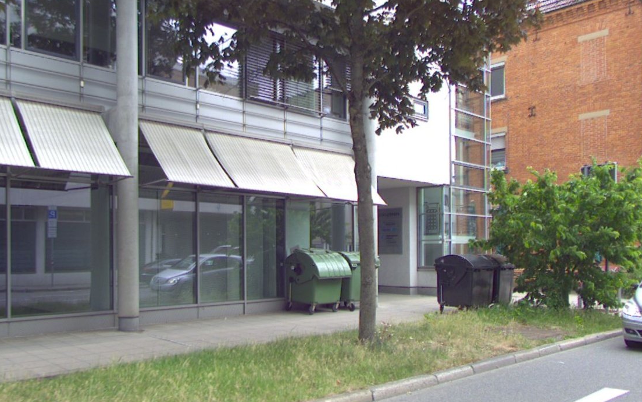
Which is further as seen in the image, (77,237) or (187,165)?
(77,237)

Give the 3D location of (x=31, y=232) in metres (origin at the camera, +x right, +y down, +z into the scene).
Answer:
(-7.21, 0.73, 13.52)

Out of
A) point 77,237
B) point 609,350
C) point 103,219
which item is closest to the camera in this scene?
point 609,350

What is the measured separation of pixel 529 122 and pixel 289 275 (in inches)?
680

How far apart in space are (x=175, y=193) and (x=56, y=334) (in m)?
4.57

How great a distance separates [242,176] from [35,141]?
4.26 m

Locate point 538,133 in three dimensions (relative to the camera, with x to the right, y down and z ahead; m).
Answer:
(9.27, -2.73, 27.20)

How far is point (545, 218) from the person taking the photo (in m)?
14.0

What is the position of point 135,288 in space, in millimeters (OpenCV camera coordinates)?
(-3425, 1539, 10247)

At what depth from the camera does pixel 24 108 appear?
9292 mm

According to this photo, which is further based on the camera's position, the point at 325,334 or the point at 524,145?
the point at 524,145

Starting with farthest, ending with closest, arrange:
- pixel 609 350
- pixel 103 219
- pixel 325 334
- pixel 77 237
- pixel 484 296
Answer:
1. pixel 484 296
2. pixel 77 237
3. pixel 103 219
4. pixel 609 350
5. pixel 325 334

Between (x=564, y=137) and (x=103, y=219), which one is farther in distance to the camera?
(x=564, y=137)

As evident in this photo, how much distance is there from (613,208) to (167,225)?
31.8ft

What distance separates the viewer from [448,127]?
67.0 ft

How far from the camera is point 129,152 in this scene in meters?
10.4

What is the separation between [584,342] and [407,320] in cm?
305

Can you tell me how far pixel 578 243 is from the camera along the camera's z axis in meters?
12.9

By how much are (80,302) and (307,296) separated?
523 cm

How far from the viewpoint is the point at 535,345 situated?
982 centimetres

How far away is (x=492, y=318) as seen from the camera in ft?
41.5

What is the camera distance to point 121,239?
1024cm

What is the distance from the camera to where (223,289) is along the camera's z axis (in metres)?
13.2
